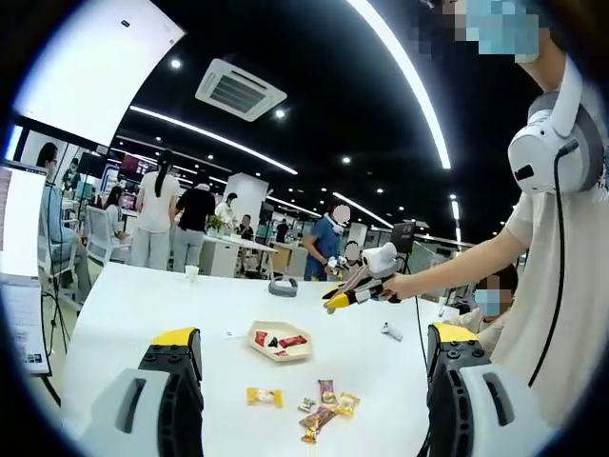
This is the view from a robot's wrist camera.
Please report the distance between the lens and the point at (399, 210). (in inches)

Somewhere near 230 inches.

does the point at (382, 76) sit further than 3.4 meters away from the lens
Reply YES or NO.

NO.

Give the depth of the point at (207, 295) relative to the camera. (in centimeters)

77 centimeters, roughly.

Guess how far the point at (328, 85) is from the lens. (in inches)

About 74 inches from the camera.

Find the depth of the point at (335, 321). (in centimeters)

The depth is 86 centimeters.

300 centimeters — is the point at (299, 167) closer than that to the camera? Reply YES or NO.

NO.

